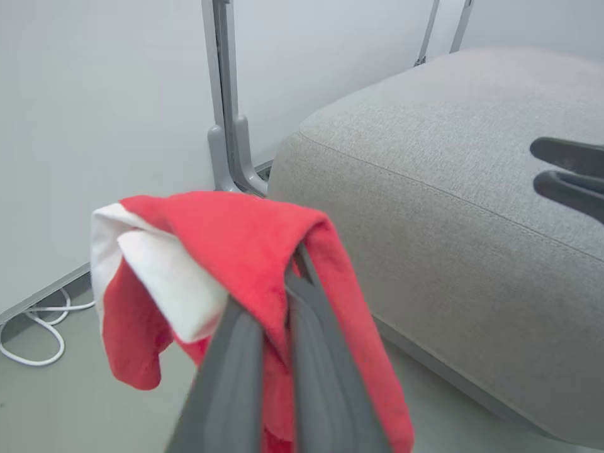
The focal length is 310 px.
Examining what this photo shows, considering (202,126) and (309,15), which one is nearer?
(202,126)

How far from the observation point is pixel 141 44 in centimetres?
46.9

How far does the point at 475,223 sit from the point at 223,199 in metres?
0.299

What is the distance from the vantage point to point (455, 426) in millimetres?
469

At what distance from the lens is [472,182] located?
34.1cm

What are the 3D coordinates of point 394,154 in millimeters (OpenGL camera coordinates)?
(115, 90, -384)

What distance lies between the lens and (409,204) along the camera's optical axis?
0.361 m

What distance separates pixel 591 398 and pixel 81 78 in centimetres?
74.2

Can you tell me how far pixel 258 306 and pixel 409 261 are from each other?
0.337 meters

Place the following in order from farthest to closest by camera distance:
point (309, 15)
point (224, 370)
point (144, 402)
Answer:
1. point (309, 15)
2. point (144, 402)
3. point (224, 370)

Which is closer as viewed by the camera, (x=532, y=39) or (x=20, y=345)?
(x=20, y=345)

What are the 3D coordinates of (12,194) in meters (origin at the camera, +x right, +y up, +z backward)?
(-0.431, 0.047, -0.417)

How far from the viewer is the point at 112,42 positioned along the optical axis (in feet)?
1.427

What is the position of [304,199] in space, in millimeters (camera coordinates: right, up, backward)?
(4, 40, -454)

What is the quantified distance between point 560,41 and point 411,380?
4.317ft

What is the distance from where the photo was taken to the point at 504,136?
386 millimetres

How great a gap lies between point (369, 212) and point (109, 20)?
47.0 centimetres

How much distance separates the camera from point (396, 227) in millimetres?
375

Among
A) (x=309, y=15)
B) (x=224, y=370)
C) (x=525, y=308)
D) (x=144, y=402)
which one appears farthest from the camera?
(x=309, y=15)

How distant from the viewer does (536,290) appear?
30.5cm

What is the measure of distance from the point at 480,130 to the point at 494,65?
14.29 inches

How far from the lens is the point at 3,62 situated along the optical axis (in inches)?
13.55
